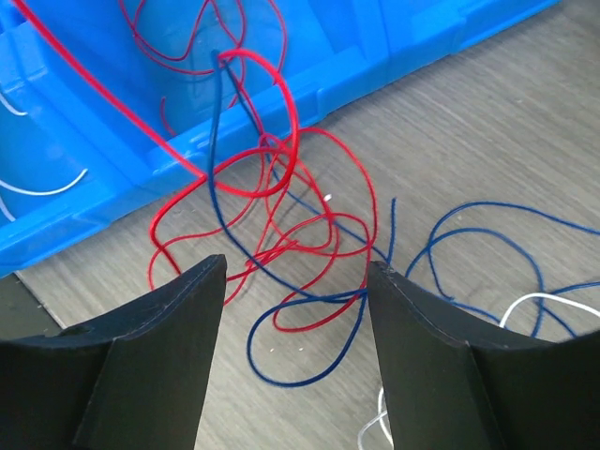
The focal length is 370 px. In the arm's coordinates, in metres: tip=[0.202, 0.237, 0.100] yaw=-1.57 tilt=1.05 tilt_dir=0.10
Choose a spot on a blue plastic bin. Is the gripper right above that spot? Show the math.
Blue plastic bin: pixel (351, 47)
Where the gripper would land: (319, 276)
Error right in the picture ≈ 0.024 m
Error up in the picture ≈ 0.115 m
Picture right, in the arm's axes = (cos(yaw), sin(yaw)) = (cos(-1.57), sin(-1.57)) = (0.001, -1.000)
Picture up, in the arm's axes = (-sin(yaw), cos(yaw)) = (1.000, 0.001)
Move = error right · picture right + error up · picture up = 0.024 · (0.001, -1.000) + 0.115 · (1.000, 0.001) = (0.115, -0.024) m
Target = tip + move = (0.202, 0.237) + (0.115, -0.024) = (0.317, 0.213) m
Distance to move = √(0.115² + (-0.024)²) = 0.117 m
Lined up (within 0.02 m)? 0.117 ≥ 0.02, so no
